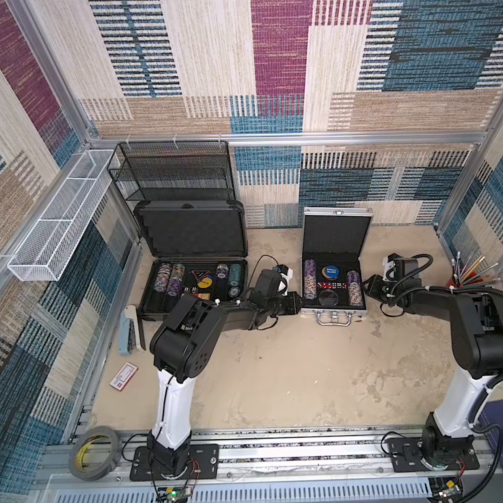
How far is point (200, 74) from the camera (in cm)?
82.2
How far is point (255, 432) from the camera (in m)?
0.820
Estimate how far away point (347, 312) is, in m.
0.972
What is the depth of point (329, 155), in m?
1.038
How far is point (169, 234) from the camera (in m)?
0.999
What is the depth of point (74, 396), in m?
0.889
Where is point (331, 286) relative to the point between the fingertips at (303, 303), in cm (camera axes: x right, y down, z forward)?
9.5, -4.9, 4.8
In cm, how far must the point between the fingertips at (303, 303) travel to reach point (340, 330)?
13.8
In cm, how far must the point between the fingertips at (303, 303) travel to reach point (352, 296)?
15.4
